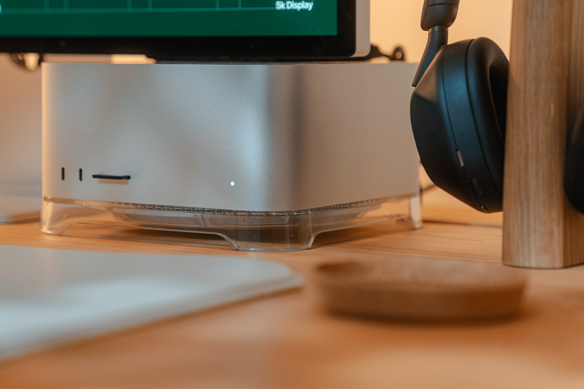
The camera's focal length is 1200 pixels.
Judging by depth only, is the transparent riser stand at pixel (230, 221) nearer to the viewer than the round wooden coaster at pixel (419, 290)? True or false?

false

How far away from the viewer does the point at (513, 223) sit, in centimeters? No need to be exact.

about 64 cm

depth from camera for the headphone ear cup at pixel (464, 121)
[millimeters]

about 638 mm

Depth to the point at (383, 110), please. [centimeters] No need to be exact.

about 76 cm

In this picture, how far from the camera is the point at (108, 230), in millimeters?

about 781 mm

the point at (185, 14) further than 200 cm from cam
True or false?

false

